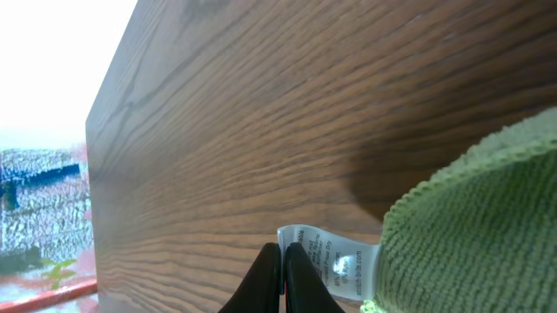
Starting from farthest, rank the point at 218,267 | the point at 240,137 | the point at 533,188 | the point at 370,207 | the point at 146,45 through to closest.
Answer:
1. the point at 146,45
2. the point at 218,267
3. the point at 240,137
4. the point at 370,207
5. the point at 533,188

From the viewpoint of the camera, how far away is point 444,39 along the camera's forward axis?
0.094 metres

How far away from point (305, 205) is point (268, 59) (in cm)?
8.4

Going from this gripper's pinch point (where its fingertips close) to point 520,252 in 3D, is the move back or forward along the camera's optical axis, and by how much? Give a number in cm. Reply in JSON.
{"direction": "back", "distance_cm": 2.0}

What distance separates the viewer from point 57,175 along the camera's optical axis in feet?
2.345

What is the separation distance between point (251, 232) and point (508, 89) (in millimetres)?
143

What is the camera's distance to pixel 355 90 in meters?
0.119

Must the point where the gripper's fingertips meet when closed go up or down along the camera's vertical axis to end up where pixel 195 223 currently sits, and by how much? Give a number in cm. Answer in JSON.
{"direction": "down", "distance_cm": 2.1}

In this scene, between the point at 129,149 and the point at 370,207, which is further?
the point at 129,149

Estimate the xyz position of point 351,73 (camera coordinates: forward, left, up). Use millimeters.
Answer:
(122, -30, 36)

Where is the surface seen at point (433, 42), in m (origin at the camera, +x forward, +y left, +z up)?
(0.096, -0.053, 0.040)

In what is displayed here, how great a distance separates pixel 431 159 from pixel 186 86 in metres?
0.201

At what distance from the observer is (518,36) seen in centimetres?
8.0

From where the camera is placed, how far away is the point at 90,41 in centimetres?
42.4

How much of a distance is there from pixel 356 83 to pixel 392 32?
0.075 ft

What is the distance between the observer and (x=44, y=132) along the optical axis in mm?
705

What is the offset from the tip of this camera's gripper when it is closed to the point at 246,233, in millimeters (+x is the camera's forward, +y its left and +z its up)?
(83, 20, -14)

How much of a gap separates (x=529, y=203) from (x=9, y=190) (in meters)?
0.925

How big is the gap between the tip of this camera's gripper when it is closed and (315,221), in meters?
0.045

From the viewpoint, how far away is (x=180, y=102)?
247 mm

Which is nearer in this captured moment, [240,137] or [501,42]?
[501,42]

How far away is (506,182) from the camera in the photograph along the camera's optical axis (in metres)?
0.076

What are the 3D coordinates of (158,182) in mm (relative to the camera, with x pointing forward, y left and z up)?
(290, 125, -26)

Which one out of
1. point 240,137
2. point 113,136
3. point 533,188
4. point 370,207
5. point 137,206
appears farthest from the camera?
point 113,136

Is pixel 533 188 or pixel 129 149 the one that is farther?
pixel 129 149

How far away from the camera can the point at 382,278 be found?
103 mm
